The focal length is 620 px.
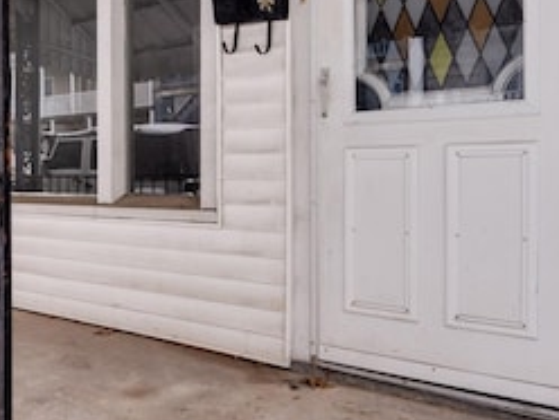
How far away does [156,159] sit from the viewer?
3429 mm

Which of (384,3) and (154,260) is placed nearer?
(384,3)

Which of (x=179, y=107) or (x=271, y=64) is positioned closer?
(x=271, y=64)

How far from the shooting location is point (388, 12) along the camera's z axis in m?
2.63

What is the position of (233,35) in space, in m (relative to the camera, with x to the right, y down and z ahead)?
(-0.23, -0.81, 2.86)

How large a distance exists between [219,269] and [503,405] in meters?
1.23

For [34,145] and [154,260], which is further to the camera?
[34,145]

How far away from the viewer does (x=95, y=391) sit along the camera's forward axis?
2323mm

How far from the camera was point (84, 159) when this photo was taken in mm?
3686

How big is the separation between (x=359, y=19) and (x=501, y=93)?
2.06 feet

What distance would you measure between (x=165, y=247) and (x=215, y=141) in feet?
1.97

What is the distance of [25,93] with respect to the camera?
3.93m

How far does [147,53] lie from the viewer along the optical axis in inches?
135

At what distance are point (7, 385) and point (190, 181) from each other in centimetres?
204

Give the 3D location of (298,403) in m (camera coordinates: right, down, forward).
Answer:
(0.05, 0.71, 2.40)

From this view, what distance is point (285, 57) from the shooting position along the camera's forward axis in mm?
2752

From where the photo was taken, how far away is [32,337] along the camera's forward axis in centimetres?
299

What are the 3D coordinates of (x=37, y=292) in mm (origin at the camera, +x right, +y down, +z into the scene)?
(-1460, 499, 3517)

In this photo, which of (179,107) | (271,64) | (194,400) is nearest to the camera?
(194,400)

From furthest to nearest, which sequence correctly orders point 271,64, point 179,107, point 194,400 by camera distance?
1. point 179,107
2. point 271,64
3. point 194,400

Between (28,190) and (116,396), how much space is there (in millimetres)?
2108

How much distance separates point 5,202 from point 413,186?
166 cm

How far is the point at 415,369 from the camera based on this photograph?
259 cm
